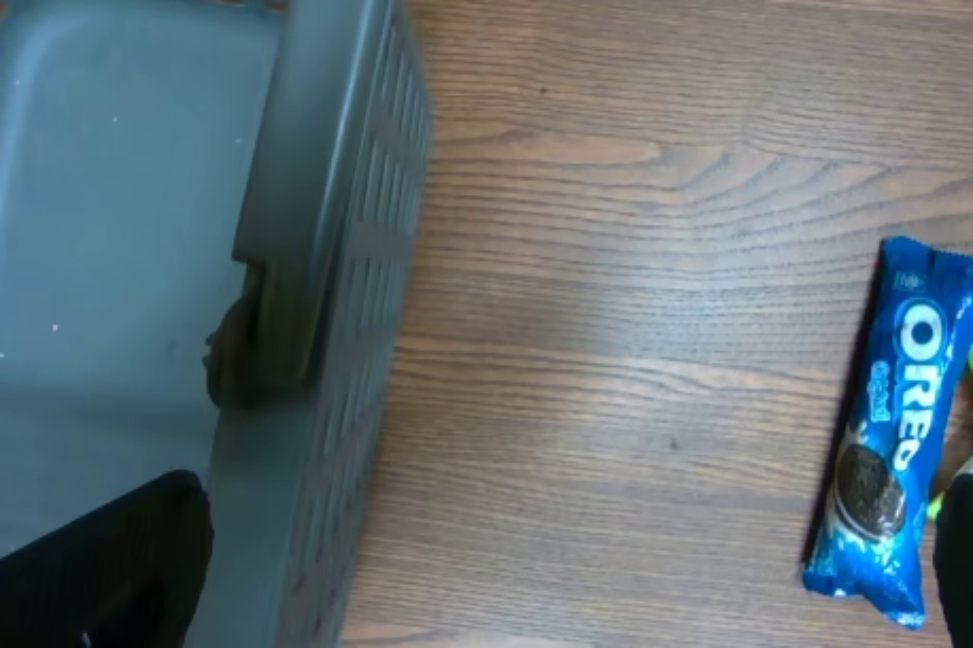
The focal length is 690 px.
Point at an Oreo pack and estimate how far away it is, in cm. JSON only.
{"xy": [940, 285], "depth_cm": 36.4}
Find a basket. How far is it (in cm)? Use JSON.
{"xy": [158, 105], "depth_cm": 38.2}
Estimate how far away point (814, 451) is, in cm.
39.1
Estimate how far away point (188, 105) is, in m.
0.383
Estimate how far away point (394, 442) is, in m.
0.384
